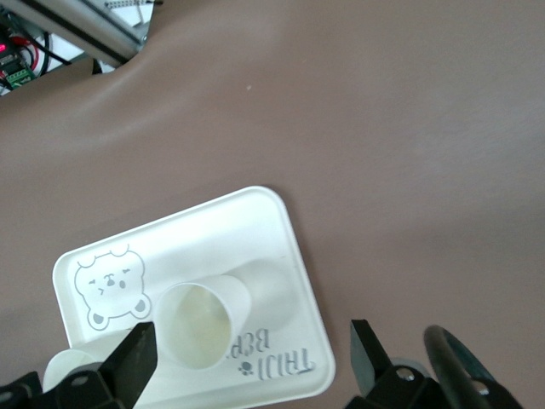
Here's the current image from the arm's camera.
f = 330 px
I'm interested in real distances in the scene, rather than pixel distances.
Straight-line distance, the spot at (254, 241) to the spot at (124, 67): twenty-six centimetres.
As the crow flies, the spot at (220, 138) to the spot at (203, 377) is twenty-seven centimetres.
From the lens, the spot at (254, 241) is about thirty-five centimetres away.
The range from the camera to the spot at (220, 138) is thirty-six centimetres.
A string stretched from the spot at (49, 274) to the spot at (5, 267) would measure seven centimetres.
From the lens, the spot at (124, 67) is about thirty-nine centimetres away.
